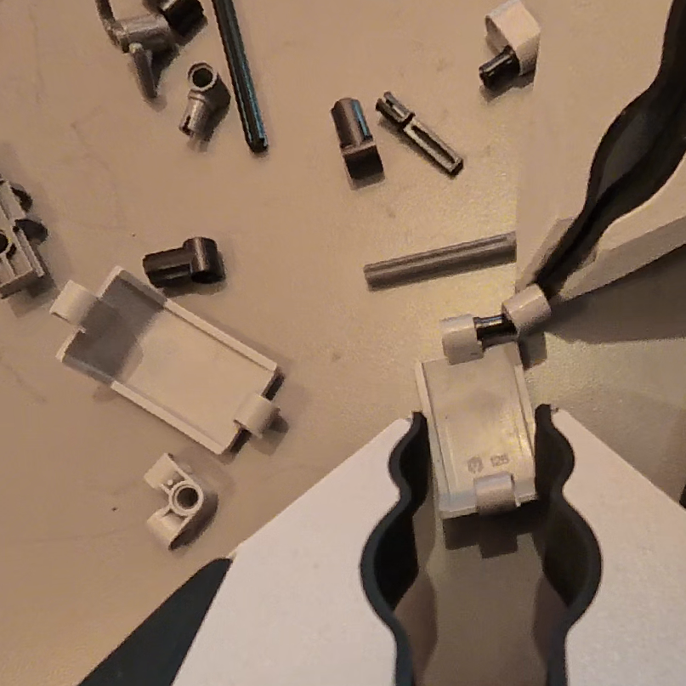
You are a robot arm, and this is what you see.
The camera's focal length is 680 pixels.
Q: Please identify which of the surface at <568, 62> and the surface at <303, 651> is nearest the camera.
A: the surface at <303, 651>
B: the surface at <568, 62>
A: A
Q: Depth estimate for the surface at <31, 575>, please.
A: 80 mm
B: 164 mm
A: B
Q: Determine the distance from the surface at <568, 62> to the surface at <303, 651>.
A: 67 mm
B: 100 mm
C: 222 mm
D: 149 mm
A: B
Q: From the surface at <178, 423>, how far is the surface at <31, 575>?
A: 28 mm
B: 48 mm
C: 82 mm
A: B
Q: I'd like the distance from the camera to the surface at <178, 423>.
A: 163 mm
B: 83 mm
A: A
